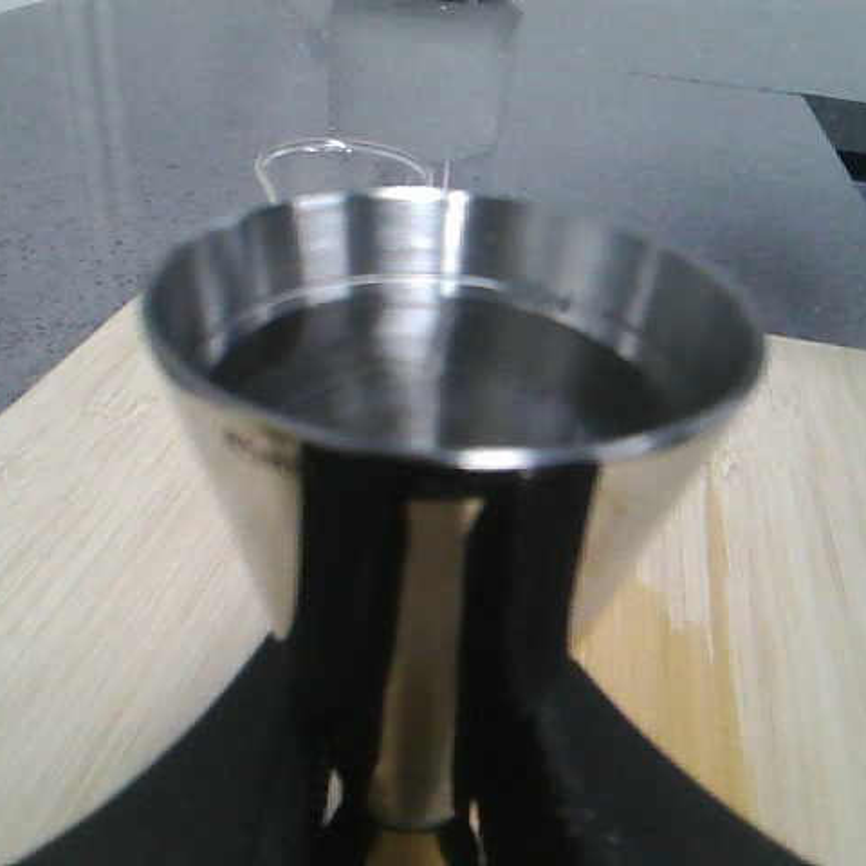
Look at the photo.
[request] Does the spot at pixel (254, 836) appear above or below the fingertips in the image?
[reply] Below
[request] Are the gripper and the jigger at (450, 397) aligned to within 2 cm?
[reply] Nope
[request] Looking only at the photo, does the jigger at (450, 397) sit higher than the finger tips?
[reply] Yep
